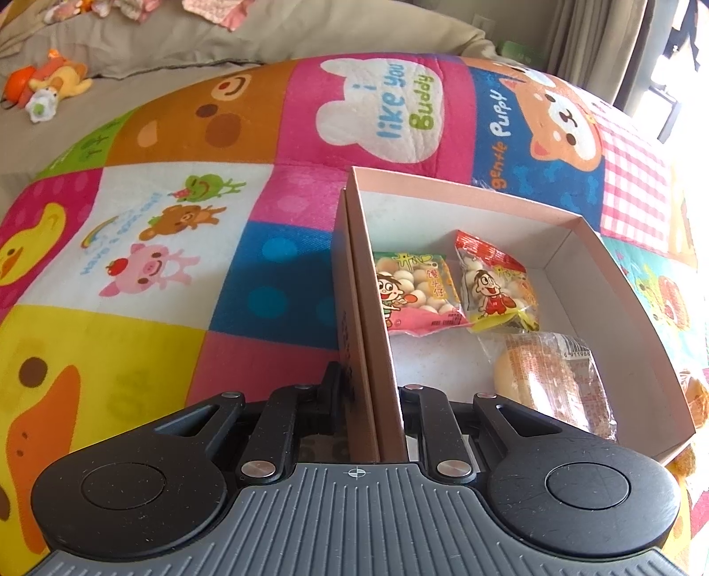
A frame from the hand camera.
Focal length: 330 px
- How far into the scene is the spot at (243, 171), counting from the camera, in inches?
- 11.1 inches
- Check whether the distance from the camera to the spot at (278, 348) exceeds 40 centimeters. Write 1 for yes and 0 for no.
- 0
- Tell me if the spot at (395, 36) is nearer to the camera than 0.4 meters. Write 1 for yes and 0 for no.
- 0
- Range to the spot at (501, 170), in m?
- 0.315 meters
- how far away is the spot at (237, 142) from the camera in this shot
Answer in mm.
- 281 millimeters
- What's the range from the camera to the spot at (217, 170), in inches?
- 11.0 inches
